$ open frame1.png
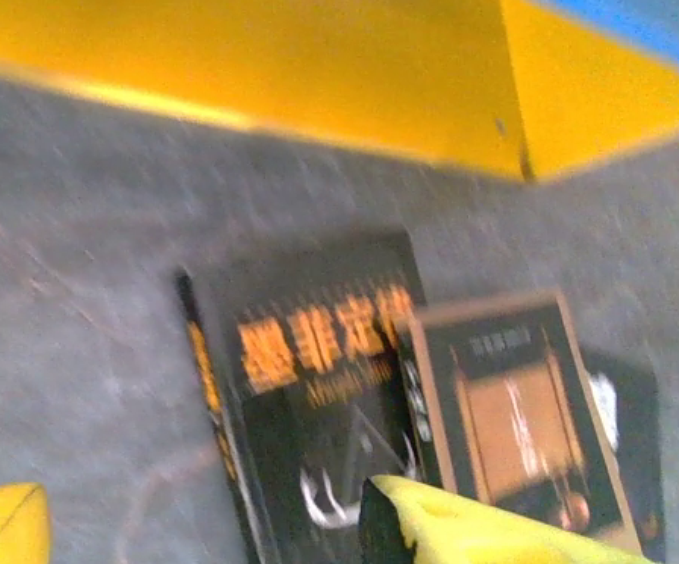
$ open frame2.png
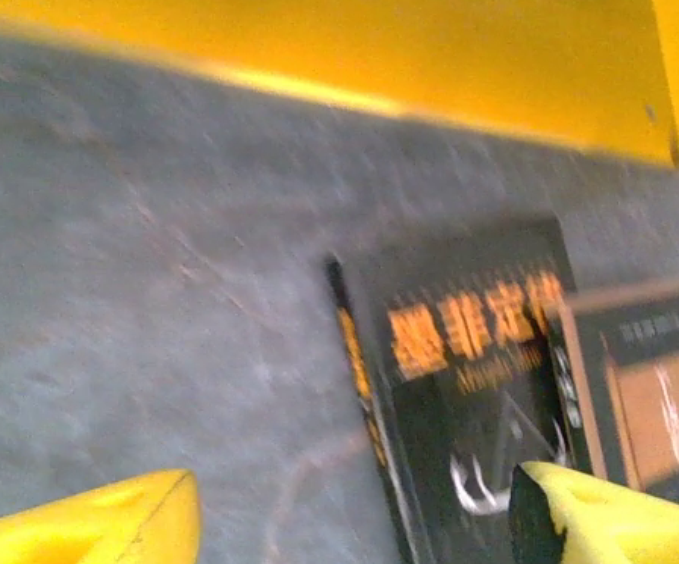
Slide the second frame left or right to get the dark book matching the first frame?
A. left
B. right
A
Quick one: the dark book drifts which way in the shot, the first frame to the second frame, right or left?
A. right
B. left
A
